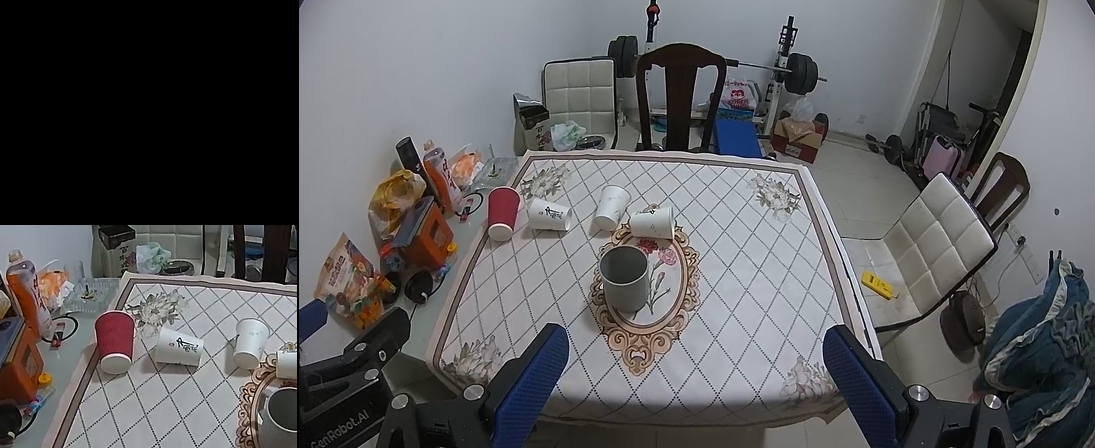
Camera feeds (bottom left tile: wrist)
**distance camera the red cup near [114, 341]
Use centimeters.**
About 66.3 centimeters.

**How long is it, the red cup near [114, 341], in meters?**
About 0.137 meters.

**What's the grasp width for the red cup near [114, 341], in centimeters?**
About 7.5 centimeters.

